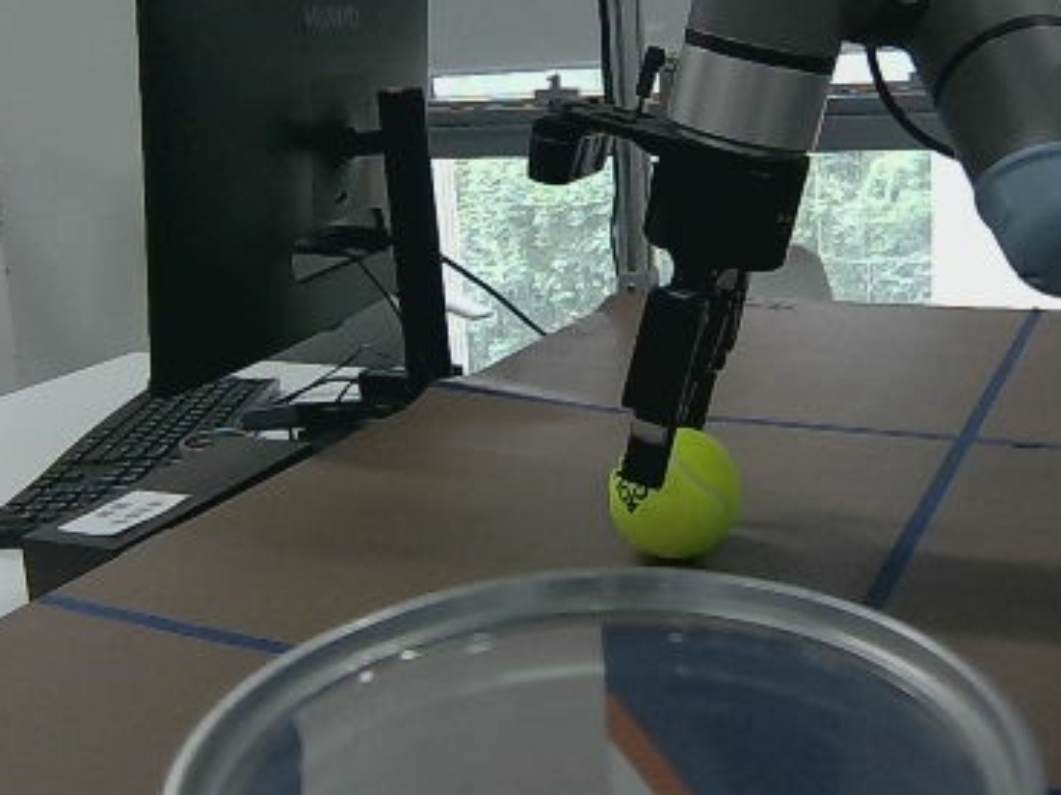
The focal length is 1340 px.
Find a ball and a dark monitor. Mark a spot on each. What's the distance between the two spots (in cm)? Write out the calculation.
Ball: at (675, 518), depth ≈ 67.0 cm
Dark monitor: at (270, 56), depth ≈ 104.5 cm
Difference across the image ≈ 40.3 cm
Depth difference = 104.5 - 67.0 = 37.5 cm
Distance = √(difference across the image² + depth difference²) = √(40.3² + 37.5²) = 55.0 cm
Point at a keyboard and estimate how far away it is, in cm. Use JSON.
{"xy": [143, 437], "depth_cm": 125.1}
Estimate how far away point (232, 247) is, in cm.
100.5
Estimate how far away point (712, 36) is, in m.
0.61
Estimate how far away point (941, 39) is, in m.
0.60
